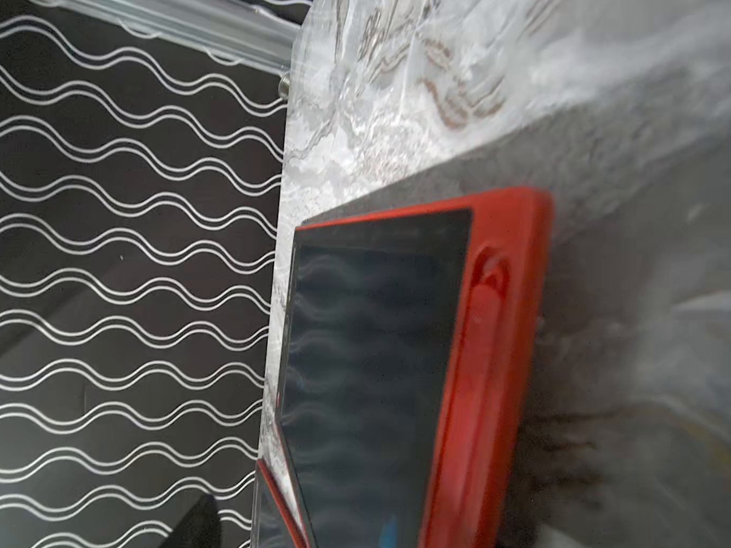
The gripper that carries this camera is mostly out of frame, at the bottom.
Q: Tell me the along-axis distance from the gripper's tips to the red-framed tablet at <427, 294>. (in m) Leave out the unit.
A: 0.027
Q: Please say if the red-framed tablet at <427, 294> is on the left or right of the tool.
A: right
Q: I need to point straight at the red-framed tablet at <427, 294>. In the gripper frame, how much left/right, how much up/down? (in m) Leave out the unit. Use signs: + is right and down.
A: [0.025, -0.048]
